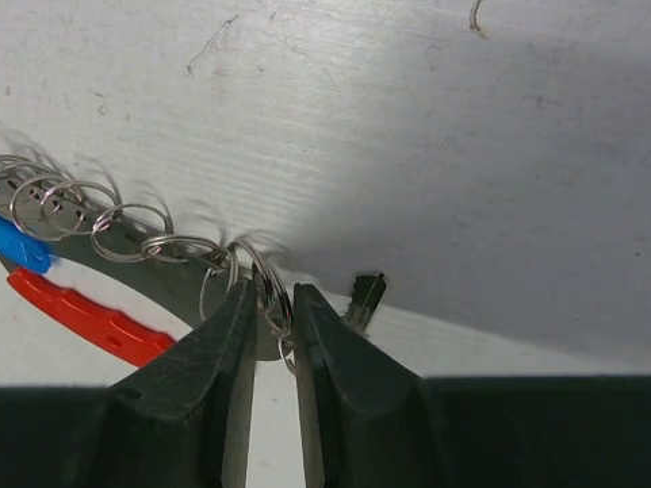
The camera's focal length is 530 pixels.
### Looking at this photo, what's the depth of point [167, 312], in millimetres? Return JSON.
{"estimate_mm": 199}

### Which is the more distant of point [311, 172] and point [152, 264]? Return JSON.
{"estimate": "point [152, 264]"}

### What distance is point [621, 257] from the camera at, in millimetres? Return JSON.
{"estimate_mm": 113}

### Of point [527, 356] and point [382, 73], which sits deeper in the scene? Return JSON.
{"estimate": "point [527, 356]"}

### What's the depth to point [540, 95], in millimetres? Return JSON.
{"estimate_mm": 97}

### How far is point [311, 172] to point [382, 73], in millimetres? Return JSON.
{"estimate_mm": 32}

